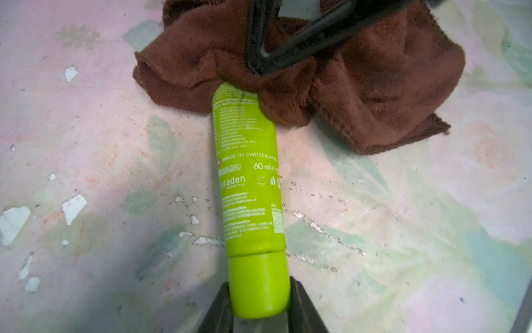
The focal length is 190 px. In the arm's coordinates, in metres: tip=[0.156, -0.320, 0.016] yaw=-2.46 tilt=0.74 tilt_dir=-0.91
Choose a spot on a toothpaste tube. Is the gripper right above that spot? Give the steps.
Toothpaste tube: pixel (248, 173)
Where the gripper would land: (261, 281)
Gap right in the picture ≈ -0.007 m
Gap up in the picture ≈ 0.049 m
Picture right, in the arm's axes = (cos(yaw), sin(yaw)) = (cos(-2.46), sin(-2.46)) = (-0.777, -0.630)
Picture up, in the arm's axes = (-sin(yaw), cos(yaw)) = (0.630, -0.777)
Move = gap right · picture right + gap up · picture up = -0.007 · (-0.777, -0.630) + 0.049 · (0.630, -0.777) = (0.036, -0.034) m
New position = tip + move = (0.156, -0.320) + (0.036, -0.034) = (0.192, -0.354) m
Length of the move = √(0.036² + (-0.034)²) = 0.050 m
Lined up (within 0.02 m)? 0.050 ≥ 0.02, so no
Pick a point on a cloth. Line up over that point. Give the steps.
Cloth: pixel (374, 86)
Where the gripper would land: (261, 281)
Gap right in the picture ≈ 0.072 m
Gap up in the picture ≈ 0.106 m
Picture right, in the arm's axes = (cos(yaw), sin(yaw)) = (cos(-2.46), sin(-2.46)) = (-0.777, -0.630)
Picture up, in the arm's axes = (-sin(yaw), cos(yaw)) = (0.630, -0.777)
Move = gap right · picture right + gap up · picture up = 0.072 · (-0.777, -0.630) + 0.106 · (0.630, -0.777) = (0.011, -0.128) m
New position = tip + move = (0.156, -0.320) + (0.011, -0.128) = (0.167, -0.448) m
Length of the move = √(0.011² + (-0.128)²) = 0.128 m
Already lined up (within 0.02 m)? 0.128 ≥ 0.02, so no
